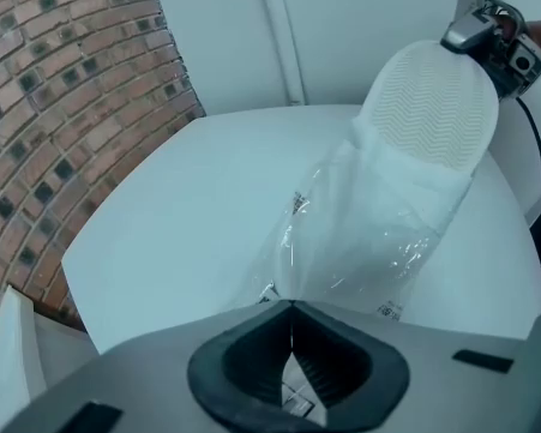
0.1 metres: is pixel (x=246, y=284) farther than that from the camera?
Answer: yes
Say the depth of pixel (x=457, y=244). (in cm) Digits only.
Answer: 12.1
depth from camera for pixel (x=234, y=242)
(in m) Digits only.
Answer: 0.198
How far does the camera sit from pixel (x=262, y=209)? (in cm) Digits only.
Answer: 22.0
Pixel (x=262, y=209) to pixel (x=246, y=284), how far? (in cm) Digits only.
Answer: 9.3
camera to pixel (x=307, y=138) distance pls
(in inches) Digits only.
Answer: 11.9
